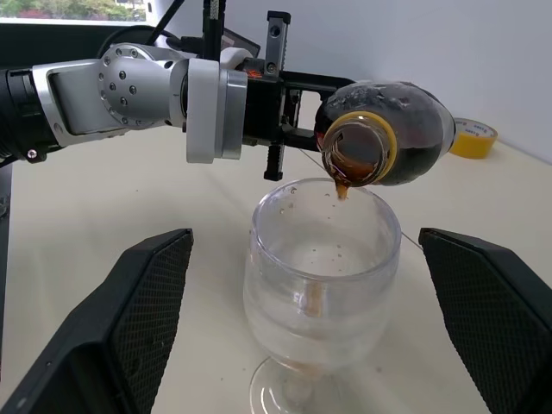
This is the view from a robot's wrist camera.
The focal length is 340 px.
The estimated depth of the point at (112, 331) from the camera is 6 centimetres.
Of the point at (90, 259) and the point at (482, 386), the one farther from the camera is the point at (90, 259).
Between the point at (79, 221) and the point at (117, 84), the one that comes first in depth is the point at (117, 84).
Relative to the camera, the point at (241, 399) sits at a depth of 24 centimetres.
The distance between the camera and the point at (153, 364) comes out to 7 centimetres.
